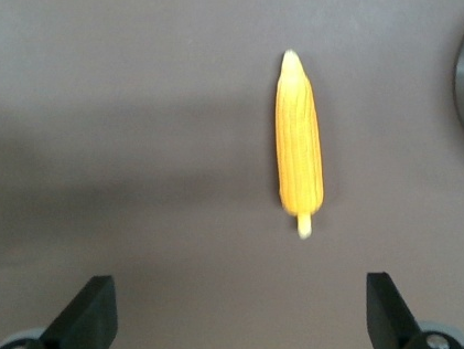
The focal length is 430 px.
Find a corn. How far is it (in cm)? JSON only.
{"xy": [295, 114], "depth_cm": 45.6}
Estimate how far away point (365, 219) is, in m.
0.518
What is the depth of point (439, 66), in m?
0.487
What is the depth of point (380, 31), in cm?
48.1
